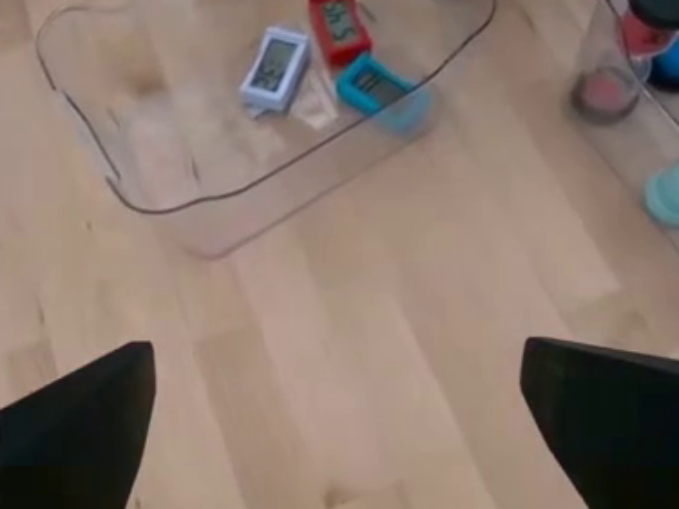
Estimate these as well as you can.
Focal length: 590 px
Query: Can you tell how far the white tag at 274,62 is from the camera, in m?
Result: 0.453 m
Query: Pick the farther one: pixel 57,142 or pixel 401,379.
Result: pixel 57,142
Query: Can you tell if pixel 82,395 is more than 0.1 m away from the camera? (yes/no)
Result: no
